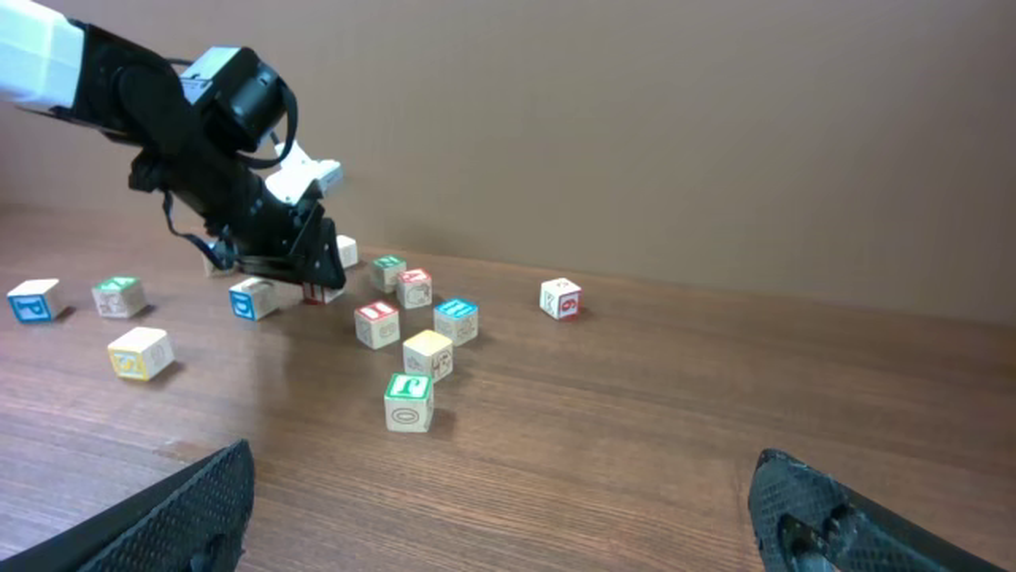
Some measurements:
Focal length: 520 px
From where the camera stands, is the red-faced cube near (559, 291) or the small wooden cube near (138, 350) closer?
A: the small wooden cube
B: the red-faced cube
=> A
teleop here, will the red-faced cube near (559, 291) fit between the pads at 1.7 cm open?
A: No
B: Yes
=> A
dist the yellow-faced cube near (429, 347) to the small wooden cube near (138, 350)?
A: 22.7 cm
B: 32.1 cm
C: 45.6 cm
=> A
